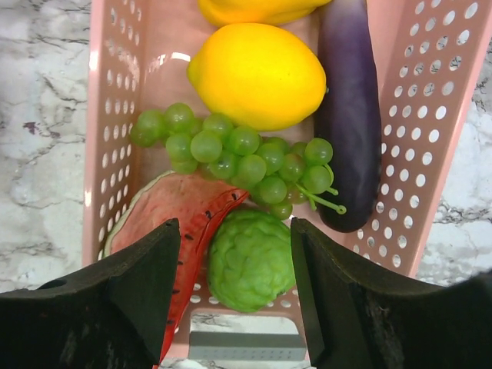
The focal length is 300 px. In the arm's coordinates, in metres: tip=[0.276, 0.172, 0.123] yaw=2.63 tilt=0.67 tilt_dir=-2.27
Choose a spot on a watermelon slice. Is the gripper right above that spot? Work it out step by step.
Watermelon slice: pixel (201, 203)
Where the gripper would land: (225, 192)
Error right in the image ≈ -0.019 m
Error up in the image ≈ -0.006 m
Image right, in the arm's axes = (cos(yaw), sin(yaw)) = (cos(2.63), sin(2.63)) = (-0.872, 0.490)
Image up, in the arm's axes = (-sin(yaw), cos(yaw)) = (-0.490, -0.872)
Move = error right × image right + error up × image up = -0.019 × (-0.872, 0.490) + (-0.006) × (-0.490, -0.872) = (0.020, -0.004) m
Goal = tip + move = (0.276, 0.172) + (0.020, -0.004) = (0.296, 0.168) m
Distance to move = √(0.020² + (-0.004)²) = 0.02040 m
Lined up (within 0.02 m)? 0.02040 ≥ 0.02, so no
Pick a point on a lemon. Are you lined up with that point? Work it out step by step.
Lemon: pixel (254, 72)
Where the gripper would land: (225, 192)
Error right in the image ≈ 0.018 m
Error up in the image ≈ 0.079 m
Image right, in the arm's axes = (cos(yaw), sin(yaw)) = (cos(2.63), sin(2.63)) = (-0.872, 0.490)
Image up, in the arm's axes = (-sin(yaw), cos(yaw)) = (-0.490, -0.872)
Move = error right × image right + error up × image up = 0.018 × (-0.872, 0.490) + 0.079 × (-0.490, -0.872) = (-0.054, -0.060) m
Goal = tip + move = (0.276, 0.172) + (-0.054, -0.060) = (0.222, 0.112) m
Distance to move = √((-0.054)² + (-0.060)²) = 0.081 m
Lined up (within 0.02 m)? 0.081 ≥ 0.02, so no
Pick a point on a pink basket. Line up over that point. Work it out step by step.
Pink basket: pixel (144, 40)
Where the gripper would land: (225, 192)
Error right in the image ≈ -0.053 m
Error up in the image ≈ 0.108 m
Image right, in the arm's axes = (cos(yaw), sin(yaw)) = (cos(2.63), sin(2.63)) = (-0.872, 0.490)
Image up, in the arm's axes = (-sin(yaw), cos(yaw)) = (-0.490, -0.872)
Move = error right × image right + error up × image up = -0.053 × (-0.872, 0.490) + 0.108 × (-0.490, -0.872) = (-0.007, -0.120) m
Goal = tip + move = (0.276, 0.172) + (-0.007, -0.120) = (0.269, 0.052) m
Distance to move = √((-0.007)² + (-0.120)²) = 0.120 m
Lined up before moving (within 0.02 m)? 0.120 ≥ 0.02, so no
